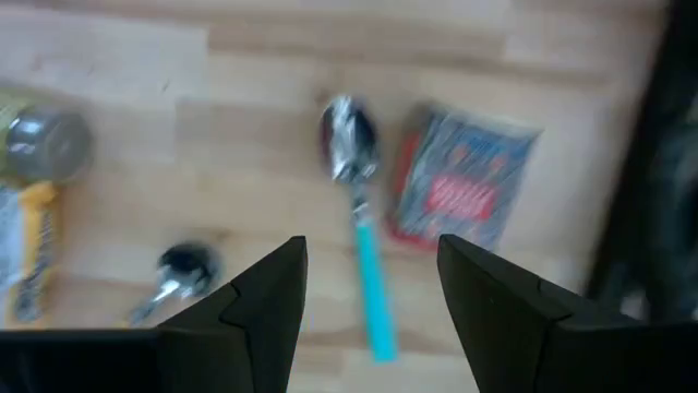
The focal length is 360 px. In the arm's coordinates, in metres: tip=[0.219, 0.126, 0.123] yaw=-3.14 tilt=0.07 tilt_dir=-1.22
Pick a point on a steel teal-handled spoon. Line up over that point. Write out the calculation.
Steel teal-handled spoon: at (350, 141)
Spot straight below the gripper: (368, 168)
Gap right in the picture ≈ -0.012 m
Gap up in the picture ≈ 0.019 m
Picture right, in the arm's axes = (cos(yaw), sin(yaw)) = (cos(-3.14), sin(-3.14)) = (-1.000, -0.002)
Picture up, in the arm's axes = (-sin(yaw), cos(yaw)) = (0.002, -1.000)
Move = gap right × picture right + gap up × picture up = -0.012 × (-1.000, -0.002) + 0.019 × (0.002, -1.000) = (0.012, -0.019) m
Target = tip + move = (0.219, 0.126) + (0.012, -0.019) = (0.231, 0.107) m
Length of the move = √(0.012² + (-0.019)²) = 0.022 m
Lined up to begin with (within 0.02 m)? 0.022 ≥ 0.02, so no
